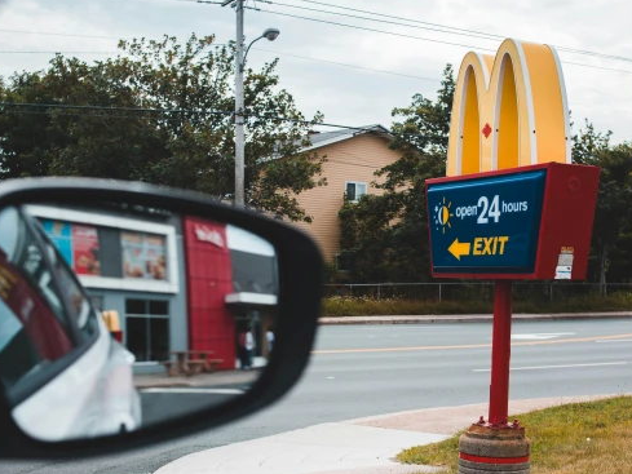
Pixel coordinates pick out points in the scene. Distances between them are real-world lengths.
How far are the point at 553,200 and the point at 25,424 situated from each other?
5216mm

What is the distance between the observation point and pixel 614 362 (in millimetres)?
16391

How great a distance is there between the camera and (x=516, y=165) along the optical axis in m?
6.42

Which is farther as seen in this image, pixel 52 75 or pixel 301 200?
pixel 301 200

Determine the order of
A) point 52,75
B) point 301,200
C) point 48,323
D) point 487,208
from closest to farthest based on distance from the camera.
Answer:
point 48,323
point 52,75
point 487,208
point 301,200

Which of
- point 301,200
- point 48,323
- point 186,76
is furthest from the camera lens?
point 301,200

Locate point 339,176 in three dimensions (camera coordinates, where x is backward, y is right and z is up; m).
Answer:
(-33.82, 0.78, 2.04)

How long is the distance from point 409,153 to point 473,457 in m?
27.2

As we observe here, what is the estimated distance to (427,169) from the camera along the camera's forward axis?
32.1 metres

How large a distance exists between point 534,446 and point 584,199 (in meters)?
2.70

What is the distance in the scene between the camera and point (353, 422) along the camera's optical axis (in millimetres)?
9740

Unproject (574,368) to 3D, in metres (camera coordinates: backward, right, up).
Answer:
(-15.26, 3.96, -2.02)

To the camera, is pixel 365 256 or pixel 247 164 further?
pixel 365 256

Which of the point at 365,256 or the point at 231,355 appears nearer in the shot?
the point at 231,355

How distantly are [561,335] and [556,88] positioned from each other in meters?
17.2

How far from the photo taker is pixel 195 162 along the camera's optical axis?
17708 mm

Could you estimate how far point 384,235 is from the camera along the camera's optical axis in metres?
32.9

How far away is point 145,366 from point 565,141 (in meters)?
5.43

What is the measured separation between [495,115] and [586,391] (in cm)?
701

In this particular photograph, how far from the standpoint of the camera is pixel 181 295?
3.85ft

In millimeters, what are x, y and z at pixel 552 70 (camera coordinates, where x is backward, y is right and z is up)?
(-6288, 1479, 1042)

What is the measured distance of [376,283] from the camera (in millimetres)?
31959

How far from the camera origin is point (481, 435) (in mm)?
6297
